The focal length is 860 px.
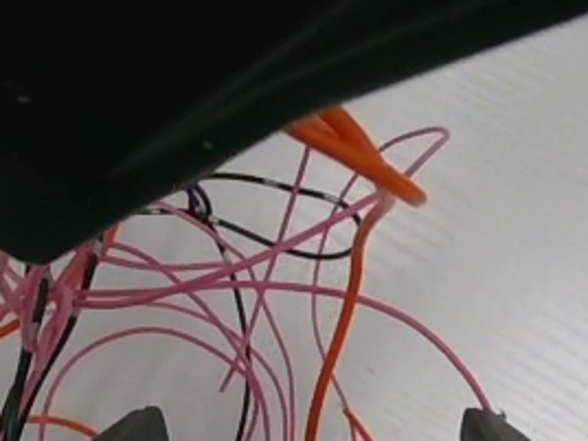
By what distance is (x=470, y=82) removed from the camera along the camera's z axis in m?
0.270

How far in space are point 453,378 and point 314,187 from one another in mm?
68

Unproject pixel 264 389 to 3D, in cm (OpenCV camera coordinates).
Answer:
(-1.0, 4.7, 23.8)

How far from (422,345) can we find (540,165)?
0.221 feet

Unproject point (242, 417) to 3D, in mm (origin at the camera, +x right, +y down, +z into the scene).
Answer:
(-16, 55, 235)

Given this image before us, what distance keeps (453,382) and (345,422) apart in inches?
1.31

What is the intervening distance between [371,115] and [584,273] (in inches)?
3.12

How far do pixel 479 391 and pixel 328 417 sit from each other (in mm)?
44

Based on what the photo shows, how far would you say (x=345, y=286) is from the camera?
249 millimetres

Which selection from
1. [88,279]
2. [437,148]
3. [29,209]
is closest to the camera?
[29,209]

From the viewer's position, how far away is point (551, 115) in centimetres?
26.9

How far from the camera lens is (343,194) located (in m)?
0.256

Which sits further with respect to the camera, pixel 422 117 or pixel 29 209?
pixel 422 117

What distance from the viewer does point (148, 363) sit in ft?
0.782

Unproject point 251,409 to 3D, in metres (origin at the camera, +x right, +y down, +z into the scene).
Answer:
(-0.013, 0.052, 0.236)

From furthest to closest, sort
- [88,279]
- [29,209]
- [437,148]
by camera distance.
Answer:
[437,148] > [88,279] > [29,209]

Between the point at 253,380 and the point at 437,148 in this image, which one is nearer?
the point at 253,380

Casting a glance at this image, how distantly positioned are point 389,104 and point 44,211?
0.209m

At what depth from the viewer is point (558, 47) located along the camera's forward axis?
275 mm

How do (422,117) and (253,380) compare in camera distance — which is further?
(422,117)

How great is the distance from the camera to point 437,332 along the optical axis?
24.6 cm

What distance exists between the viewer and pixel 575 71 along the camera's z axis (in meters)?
0.274

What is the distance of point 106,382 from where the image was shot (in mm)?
236
